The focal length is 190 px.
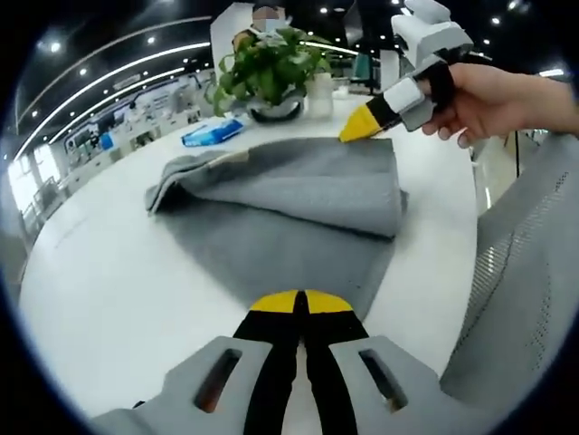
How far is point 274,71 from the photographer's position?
38.1 centimetres

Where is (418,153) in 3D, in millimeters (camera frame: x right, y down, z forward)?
(239, -113, 313)

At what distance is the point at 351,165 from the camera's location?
0.172 m

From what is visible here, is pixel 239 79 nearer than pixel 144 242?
No

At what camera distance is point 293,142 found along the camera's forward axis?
0.195 meters

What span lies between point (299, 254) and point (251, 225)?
60mm

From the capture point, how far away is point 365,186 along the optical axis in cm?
15.2

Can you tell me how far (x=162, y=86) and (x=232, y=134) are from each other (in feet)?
18.871

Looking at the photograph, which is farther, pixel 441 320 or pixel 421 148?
pixel 421 148

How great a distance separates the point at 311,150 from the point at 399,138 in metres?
0.320

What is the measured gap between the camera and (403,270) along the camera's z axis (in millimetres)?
131

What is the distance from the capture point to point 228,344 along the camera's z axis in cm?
5.6

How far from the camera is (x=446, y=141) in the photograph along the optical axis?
1.276 ft

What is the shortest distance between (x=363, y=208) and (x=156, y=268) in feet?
0.662

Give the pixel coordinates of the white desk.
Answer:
[109, 299]

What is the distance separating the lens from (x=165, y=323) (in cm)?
10.4

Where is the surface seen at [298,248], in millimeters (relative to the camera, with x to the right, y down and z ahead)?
(1, 31, 156)

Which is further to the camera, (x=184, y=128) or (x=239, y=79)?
(x=184, y=128)
